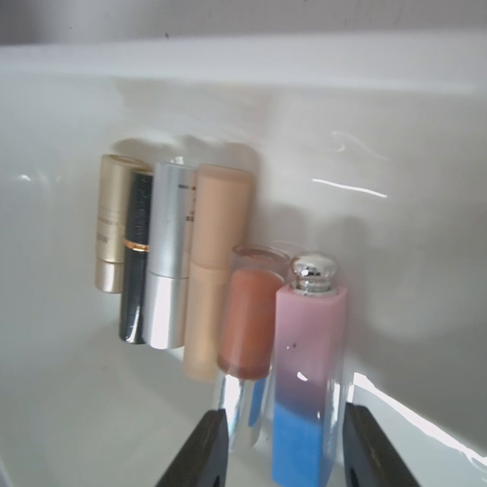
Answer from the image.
Up or down from the gripper's aim in the wrist cam: how far to the pink-blue lipstick located at x=306, y=377?
up by 1.3 cm
what's the side-to-side gap from the fingers to the pink-blue lipstick located at x=306, y=377
right by 0.8 cm
